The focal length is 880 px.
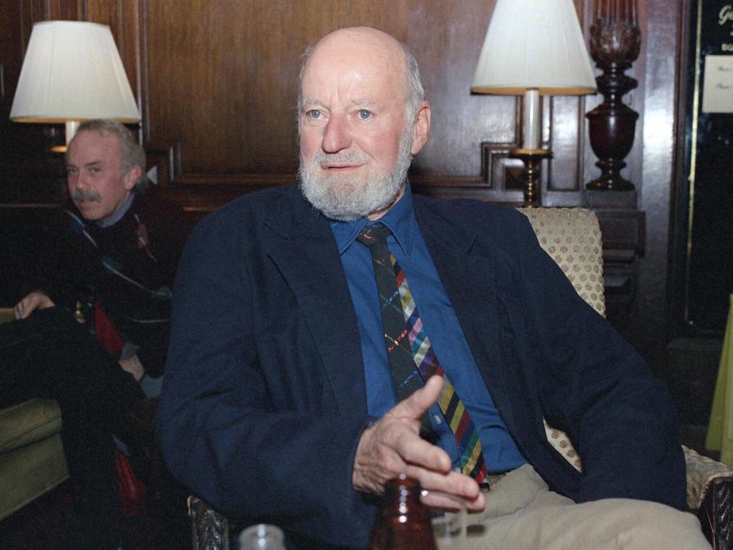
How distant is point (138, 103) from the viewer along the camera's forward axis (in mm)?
3746

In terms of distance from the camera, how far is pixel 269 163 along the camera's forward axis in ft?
12.1

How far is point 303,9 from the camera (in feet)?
11.7

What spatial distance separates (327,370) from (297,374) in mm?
66

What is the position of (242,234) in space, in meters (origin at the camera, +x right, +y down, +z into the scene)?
(-0.24, -0.08, 1.67)

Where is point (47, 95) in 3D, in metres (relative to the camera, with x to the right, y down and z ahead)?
(-1.17, -0.66, 3.20)

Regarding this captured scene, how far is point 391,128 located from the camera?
1.80 meters

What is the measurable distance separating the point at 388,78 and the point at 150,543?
1441 millimetres

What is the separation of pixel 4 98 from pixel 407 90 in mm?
2646

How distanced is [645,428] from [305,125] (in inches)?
34.3

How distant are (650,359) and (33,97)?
8.47ft

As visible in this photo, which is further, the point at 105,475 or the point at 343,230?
the point at 105,475

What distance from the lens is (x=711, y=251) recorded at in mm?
3456

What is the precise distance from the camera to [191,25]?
365 centimetres

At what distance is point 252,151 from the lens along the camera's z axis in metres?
3.69

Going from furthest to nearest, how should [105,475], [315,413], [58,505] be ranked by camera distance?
1. [58,505]
2. [105,475]
3. [315,413]

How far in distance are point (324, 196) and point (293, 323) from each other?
28 cm

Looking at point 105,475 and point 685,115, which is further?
point 685,115

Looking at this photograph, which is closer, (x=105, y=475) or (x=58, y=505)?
(x=105, y=475)

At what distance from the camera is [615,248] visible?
334cm

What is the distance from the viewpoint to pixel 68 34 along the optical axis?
3205 mm

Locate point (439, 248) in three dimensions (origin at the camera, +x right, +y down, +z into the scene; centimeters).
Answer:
(15, -6, 180)

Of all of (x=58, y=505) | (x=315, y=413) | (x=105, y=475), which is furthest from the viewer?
(x=58, y=505)
